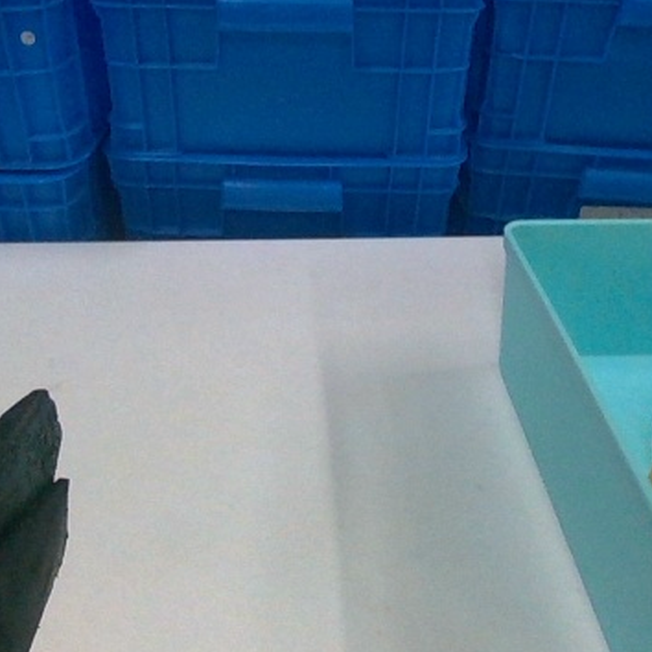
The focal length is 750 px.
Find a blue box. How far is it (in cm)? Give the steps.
Pixel: (334, 58)
Endpoints: (103, 24), (471, 29)
Span in the image = √((471 − 103)² + (29 − 24)²) = 368 px
True span ≈ 28.5 cm
Distance = focal length × true span ÷ span in the image = 750 × 28.5 ÷ 368 = 58.1 cm
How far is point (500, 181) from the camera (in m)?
0.68
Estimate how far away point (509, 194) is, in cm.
68.5
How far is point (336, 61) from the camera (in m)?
0.59
